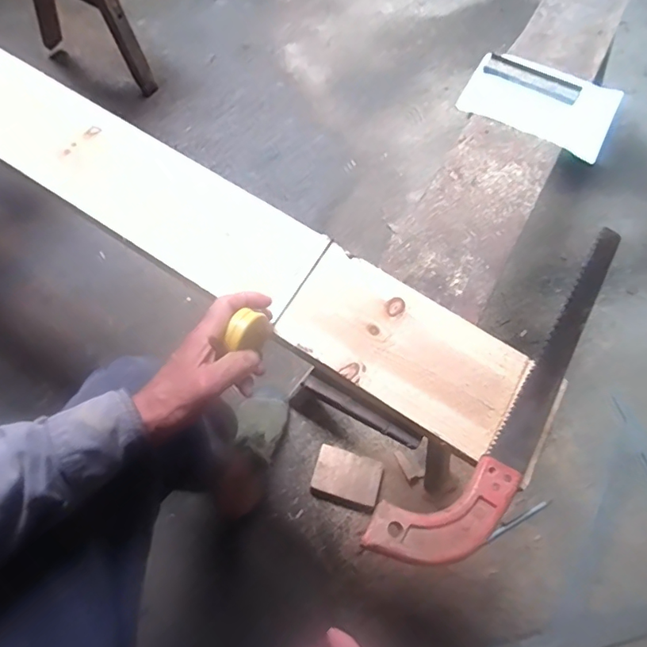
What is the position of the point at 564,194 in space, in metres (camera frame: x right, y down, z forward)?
(0.619, -0.331, 1.268)

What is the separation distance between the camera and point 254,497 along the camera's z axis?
886mm

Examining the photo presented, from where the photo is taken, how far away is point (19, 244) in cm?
109.7

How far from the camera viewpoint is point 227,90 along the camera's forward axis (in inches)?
55.20

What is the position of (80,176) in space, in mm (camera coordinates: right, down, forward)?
(-280, -170, 569)

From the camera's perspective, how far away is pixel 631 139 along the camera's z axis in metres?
1.35

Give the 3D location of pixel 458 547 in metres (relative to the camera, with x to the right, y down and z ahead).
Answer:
(0.114, 0.189, 0.417)

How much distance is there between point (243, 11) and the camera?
5.297 feet

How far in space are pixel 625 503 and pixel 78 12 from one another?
1.86 m

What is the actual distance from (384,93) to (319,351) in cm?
119.6

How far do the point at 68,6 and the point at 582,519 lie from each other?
1842 mm

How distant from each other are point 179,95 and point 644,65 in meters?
1.38

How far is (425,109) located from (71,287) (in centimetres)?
105.9

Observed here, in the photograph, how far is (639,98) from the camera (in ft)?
4.69

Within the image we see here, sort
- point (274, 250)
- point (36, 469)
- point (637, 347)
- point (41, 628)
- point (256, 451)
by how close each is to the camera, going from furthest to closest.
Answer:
point (637, 347) > point (256, 451) > point (274, 250) > point (41, 628) > point (36, 469)

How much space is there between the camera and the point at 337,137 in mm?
1335

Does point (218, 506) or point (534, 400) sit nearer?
point (534, 400)

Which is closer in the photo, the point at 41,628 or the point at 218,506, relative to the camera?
the point at 41,628

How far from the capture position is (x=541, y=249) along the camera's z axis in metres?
1.20

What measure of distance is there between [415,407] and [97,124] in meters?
0.50

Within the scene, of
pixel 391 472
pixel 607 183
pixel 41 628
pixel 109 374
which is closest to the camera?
pixel 41 628

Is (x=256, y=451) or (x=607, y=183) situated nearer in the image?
(x=256, y=451)

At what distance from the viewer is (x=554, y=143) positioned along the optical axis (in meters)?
0.69
